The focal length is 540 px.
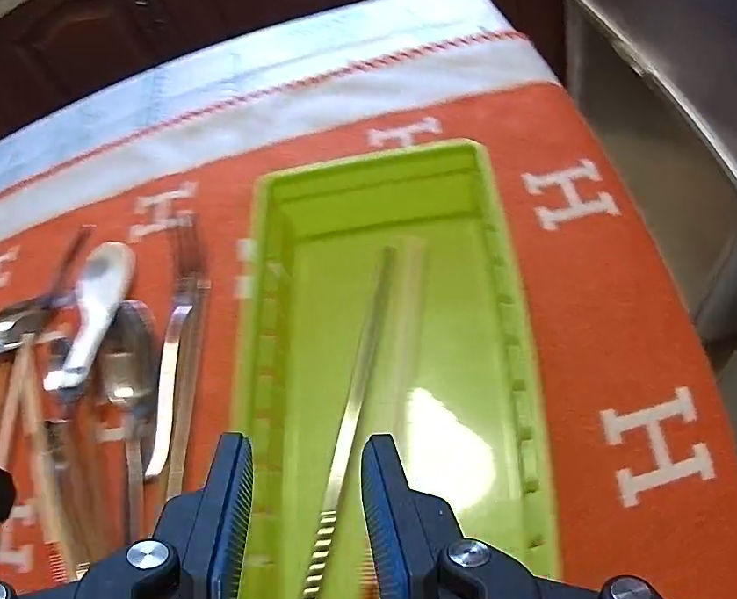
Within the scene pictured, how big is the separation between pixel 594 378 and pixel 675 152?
646 mm

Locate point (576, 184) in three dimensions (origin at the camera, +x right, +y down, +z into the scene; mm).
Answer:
(124, -68, 298)

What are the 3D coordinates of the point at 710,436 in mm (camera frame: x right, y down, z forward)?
(158, 59, 205)

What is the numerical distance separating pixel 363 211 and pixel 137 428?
172 millimetres

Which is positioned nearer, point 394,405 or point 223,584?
point 223,584

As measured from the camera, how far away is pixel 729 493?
0.620 feet

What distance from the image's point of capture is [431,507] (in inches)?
3.97

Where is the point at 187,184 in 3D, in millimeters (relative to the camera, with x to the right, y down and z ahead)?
(-129, -84, 369)

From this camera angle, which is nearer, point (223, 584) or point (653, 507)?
point (223, 584)

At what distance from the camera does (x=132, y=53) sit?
0.881m

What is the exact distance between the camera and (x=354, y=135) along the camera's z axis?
1.176 feet

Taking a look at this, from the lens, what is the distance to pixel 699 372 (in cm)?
22.3

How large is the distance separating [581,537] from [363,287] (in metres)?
0.165

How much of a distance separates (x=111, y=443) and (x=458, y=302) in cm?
20.1

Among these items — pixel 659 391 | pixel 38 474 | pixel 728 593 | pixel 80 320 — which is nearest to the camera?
pixel 728 593

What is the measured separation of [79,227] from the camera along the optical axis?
1.230 feet

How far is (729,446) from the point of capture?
20.0 cm

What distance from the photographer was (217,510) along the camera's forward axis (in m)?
0.087

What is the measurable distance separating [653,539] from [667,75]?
698mm

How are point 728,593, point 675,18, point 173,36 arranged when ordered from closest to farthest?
1. point 728,593
2. point 675,18
3. point 173,36

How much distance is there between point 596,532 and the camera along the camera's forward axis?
196 millimetres

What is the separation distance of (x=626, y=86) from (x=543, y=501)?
84.8 cm
